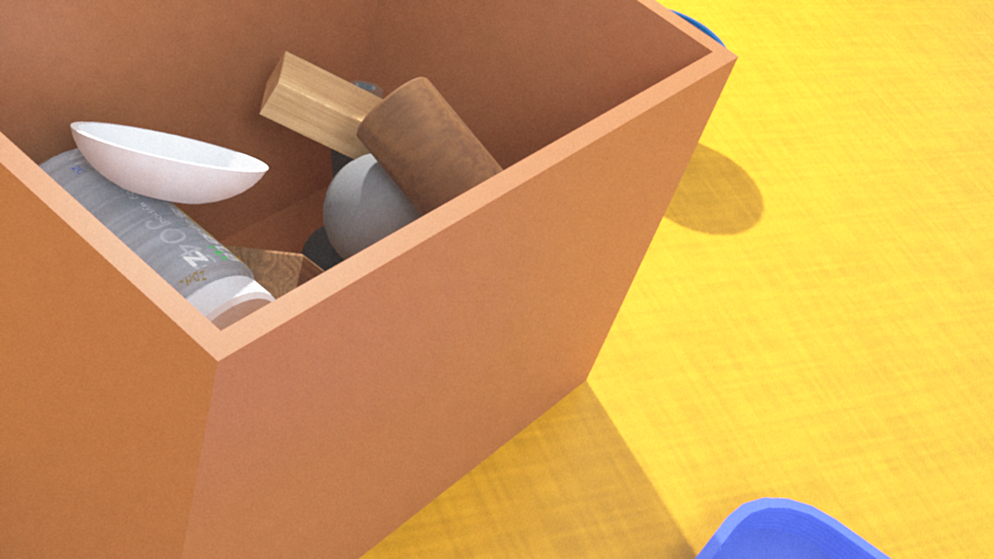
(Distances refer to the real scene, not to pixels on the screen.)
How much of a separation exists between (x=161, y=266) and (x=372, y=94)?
0.17m

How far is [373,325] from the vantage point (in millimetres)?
466

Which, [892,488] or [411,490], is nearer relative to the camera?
[411,490]

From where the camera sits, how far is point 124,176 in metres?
0.52

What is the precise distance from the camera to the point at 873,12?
1.14 metres

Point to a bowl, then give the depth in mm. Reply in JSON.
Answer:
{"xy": [162, 170], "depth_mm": 512}

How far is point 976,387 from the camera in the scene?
0.82 metres

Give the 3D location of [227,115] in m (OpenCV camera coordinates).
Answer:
(-0.133, -0.081, 0.670)

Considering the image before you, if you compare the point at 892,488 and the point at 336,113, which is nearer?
the point at 336,113

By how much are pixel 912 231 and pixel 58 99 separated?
0.59 meters

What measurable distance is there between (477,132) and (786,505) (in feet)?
0.81

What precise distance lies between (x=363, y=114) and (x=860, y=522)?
34.0 centimetres

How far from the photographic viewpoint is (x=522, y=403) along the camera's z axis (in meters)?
0.67

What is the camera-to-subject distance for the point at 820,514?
2.254 ft

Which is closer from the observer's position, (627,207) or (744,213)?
(627,207)

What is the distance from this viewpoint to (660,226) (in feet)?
2.80

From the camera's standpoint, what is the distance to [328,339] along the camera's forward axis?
444 millimetres

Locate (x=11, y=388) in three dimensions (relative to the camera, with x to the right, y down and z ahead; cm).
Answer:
(-17.8, 4.0, 49.5)
